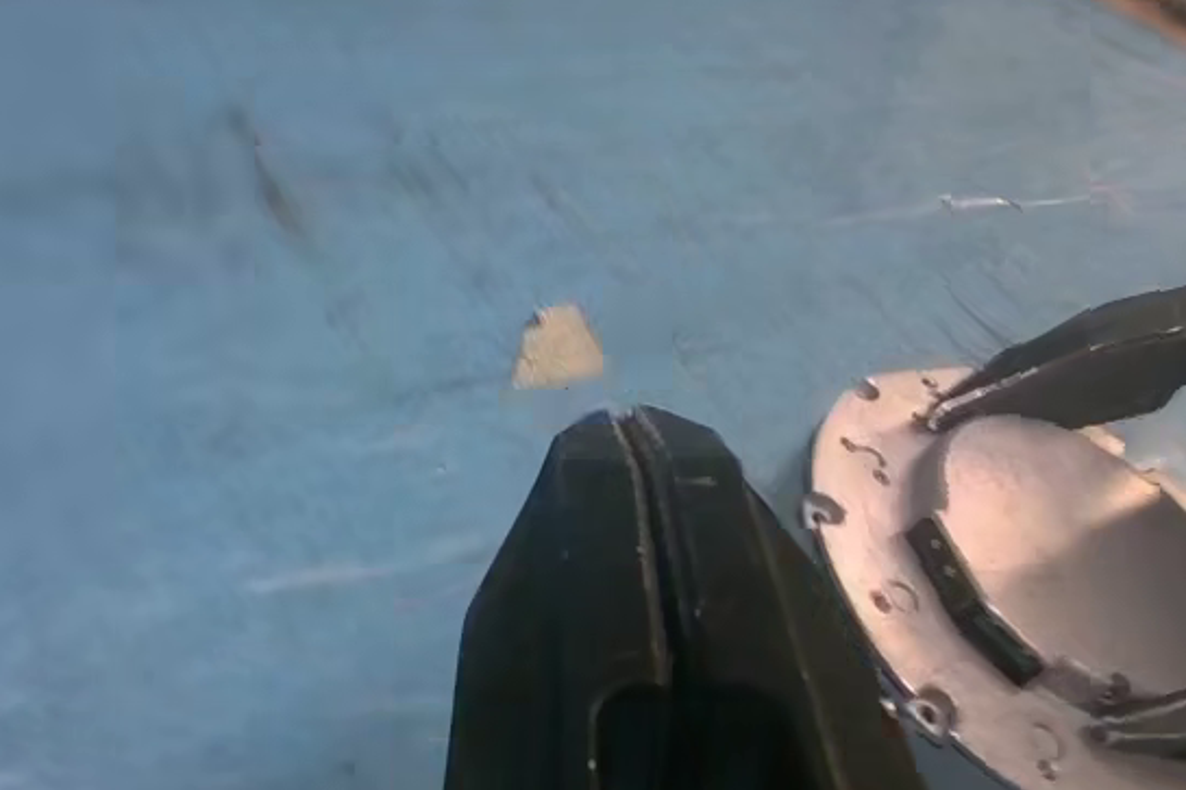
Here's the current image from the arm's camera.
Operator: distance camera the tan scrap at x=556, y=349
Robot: Roughly 21.8 cm from the viewpoint.
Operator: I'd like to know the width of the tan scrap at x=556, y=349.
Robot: 2.2 cm
